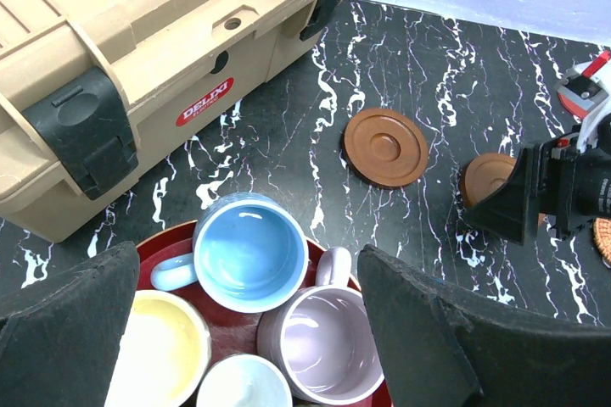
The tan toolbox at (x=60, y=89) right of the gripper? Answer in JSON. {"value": false}
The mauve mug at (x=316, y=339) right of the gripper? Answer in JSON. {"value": true}
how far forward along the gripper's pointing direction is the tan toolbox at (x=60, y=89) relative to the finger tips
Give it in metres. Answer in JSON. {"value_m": 0.097}
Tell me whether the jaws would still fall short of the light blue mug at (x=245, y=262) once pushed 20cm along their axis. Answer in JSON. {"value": false}
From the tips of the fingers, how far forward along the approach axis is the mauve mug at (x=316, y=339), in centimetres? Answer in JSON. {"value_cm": 4.4}
